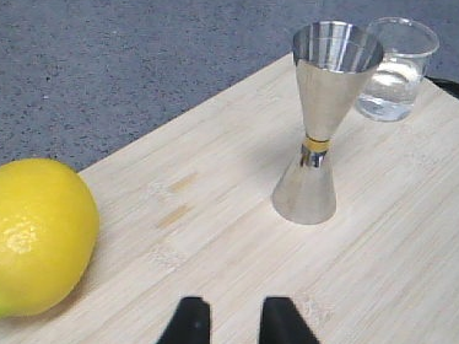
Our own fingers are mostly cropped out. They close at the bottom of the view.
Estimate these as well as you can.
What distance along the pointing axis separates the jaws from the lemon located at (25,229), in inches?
~6 in
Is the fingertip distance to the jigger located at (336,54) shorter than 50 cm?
yes
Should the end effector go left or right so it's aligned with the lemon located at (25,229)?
left
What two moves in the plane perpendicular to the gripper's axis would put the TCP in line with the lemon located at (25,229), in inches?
left by 4 in, down by 2 in
